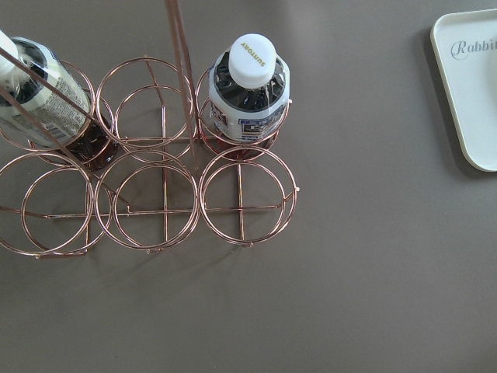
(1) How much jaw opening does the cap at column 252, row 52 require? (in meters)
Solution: 0.029 m
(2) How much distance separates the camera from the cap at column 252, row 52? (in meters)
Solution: 0.229 m
